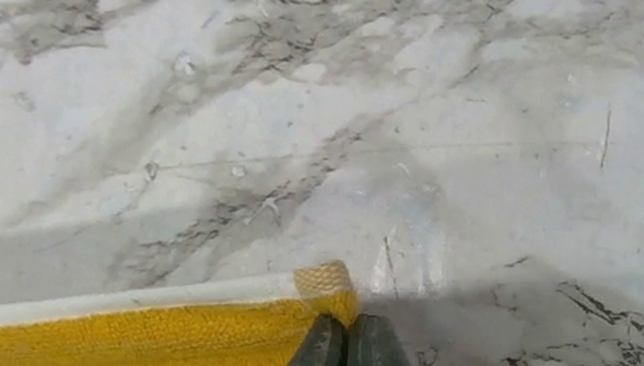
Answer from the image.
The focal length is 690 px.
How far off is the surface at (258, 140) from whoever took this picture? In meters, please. 0.269 m
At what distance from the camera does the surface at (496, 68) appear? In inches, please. 9.2 in
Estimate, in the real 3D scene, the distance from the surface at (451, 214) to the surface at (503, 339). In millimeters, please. 46 mm
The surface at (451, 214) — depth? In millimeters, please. 232 mm
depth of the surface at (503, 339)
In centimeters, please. 21.8 cm
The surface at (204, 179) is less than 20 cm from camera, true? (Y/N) N
